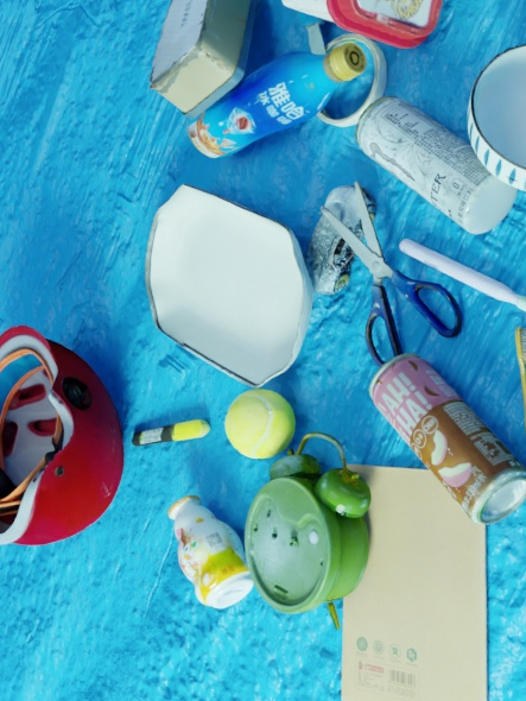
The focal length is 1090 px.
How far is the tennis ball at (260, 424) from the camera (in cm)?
101.9
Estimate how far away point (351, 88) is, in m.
1.014
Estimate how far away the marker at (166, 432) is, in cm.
115.0
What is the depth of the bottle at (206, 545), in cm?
105.5
